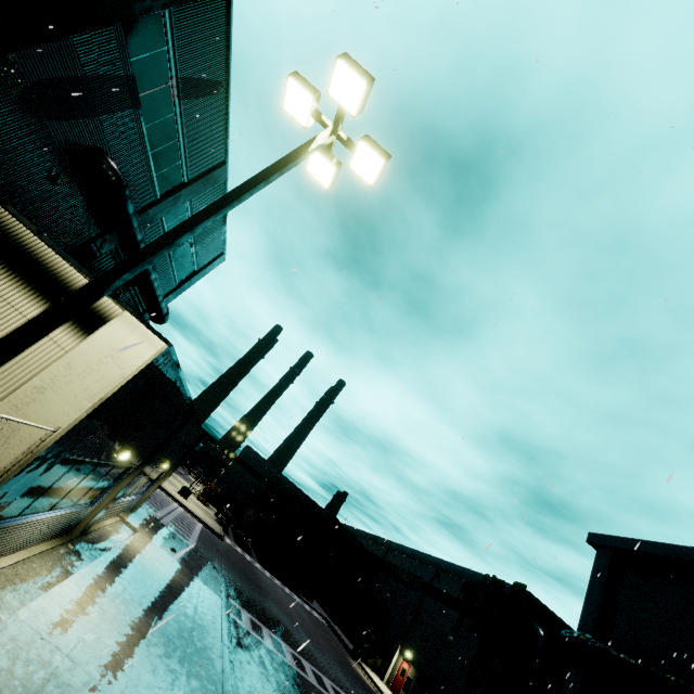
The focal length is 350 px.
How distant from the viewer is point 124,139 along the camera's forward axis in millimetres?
12336

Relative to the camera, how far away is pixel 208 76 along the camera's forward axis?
13359 millimetres

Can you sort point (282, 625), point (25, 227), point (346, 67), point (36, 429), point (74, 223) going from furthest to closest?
point (282, 625) → point (74, 223) → point (25, 227) → point (346, 67) → point (36, 429)

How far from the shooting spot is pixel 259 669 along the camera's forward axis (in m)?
13.3

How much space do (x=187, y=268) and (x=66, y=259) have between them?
17781mm

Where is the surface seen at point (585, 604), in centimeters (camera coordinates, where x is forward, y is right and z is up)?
(2105, 1444, -1562)

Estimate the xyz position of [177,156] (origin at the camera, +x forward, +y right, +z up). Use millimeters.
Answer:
(15125, -7397, 8295)

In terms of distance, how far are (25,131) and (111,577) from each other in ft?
42.7

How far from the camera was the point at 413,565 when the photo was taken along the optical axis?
3734 cm

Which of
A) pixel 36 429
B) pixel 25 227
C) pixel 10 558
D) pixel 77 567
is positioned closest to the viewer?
pixel 36 429

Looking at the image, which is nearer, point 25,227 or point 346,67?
point 346,67

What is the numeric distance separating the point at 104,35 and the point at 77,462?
11.4 meters

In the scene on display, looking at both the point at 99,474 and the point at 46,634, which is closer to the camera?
the point at 46,634

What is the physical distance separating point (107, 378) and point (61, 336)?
1169mm

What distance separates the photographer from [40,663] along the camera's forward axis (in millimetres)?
5832

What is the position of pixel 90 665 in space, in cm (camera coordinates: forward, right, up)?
(662, -489, -607)

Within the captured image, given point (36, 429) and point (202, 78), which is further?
point (202, 78)

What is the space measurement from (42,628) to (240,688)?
7.32m

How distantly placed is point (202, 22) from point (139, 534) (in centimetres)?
2044

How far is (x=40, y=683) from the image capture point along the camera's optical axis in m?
5.49

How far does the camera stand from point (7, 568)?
754cm

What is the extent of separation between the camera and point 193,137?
14914mm

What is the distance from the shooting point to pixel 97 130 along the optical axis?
11.3 meters
